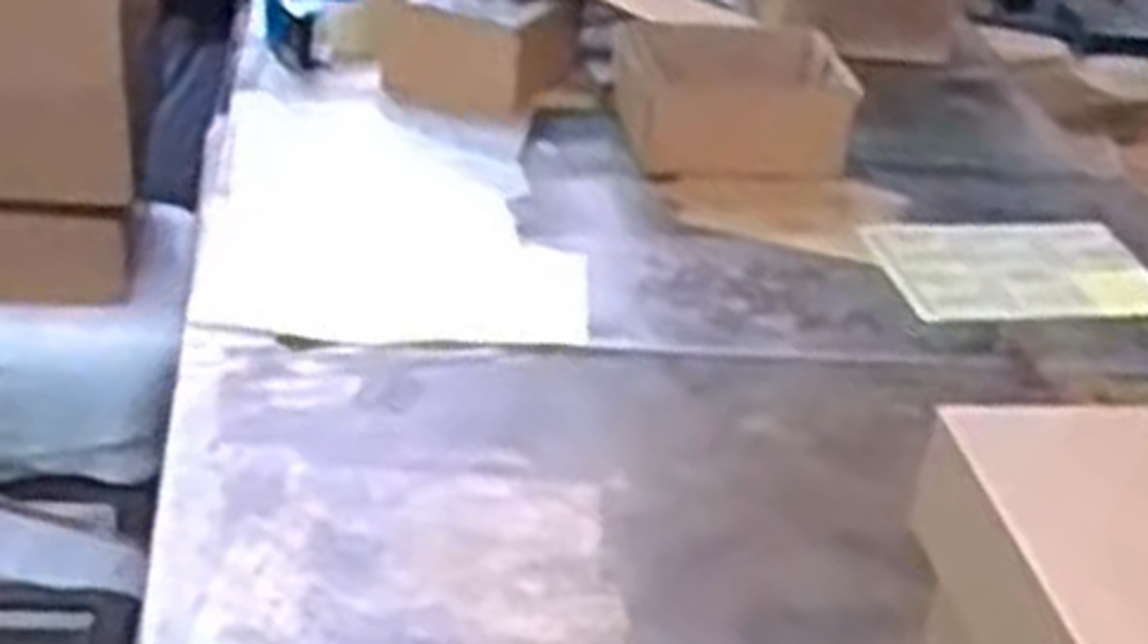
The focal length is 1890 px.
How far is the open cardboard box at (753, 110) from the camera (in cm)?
182.1
